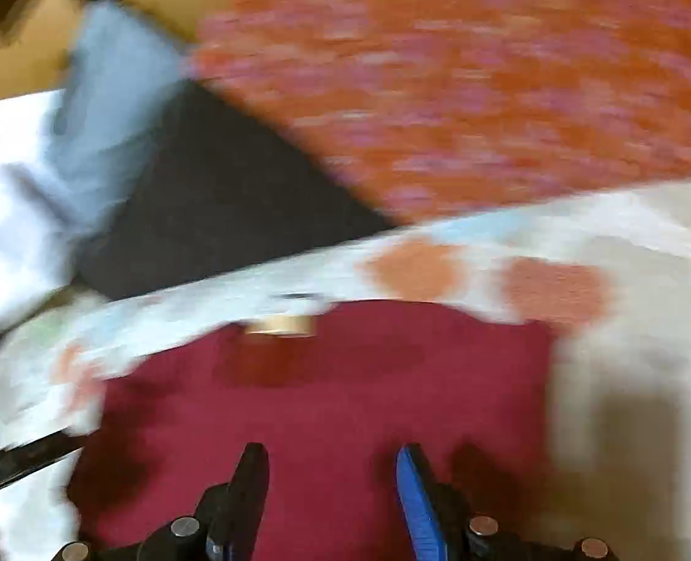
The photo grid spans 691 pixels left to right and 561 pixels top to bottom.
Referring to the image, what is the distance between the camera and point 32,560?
0.737ft

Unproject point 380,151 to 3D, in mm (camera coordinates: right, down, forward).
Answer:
(36, -132, 370)

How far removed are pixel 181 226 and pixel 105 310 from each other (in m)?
0.266

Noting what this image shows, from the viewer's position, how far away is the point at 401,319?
26.3 cm

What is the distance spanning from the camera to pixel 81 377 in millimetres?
445

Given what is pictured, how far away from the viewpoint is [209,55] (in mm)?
328

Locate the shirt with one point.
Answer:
[324, 414]

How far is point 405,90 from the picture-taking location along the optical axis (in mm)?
322

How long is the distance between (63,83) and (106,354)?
0.480 m

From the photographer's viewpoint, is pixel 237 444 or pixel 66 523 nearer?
pixel 237 444

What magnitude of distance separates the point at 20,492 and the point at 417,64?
2.250ft

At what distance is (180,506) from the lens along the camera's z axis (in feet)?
0.648

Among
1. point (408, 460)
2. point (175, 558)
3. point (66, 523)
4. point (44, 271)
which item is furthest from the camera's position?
point (44, 271)

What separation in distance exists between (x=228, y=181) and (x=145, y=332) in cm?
22.6

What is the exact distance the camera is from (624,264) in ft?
0.776

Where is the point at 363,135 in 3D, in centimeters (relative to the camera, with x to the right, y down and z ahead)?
(1.9, -14.6, 36.2)

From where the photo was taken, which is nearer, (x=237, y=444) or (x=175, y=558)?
(x=175, y=558)

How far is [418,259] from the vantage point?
13.26 inches
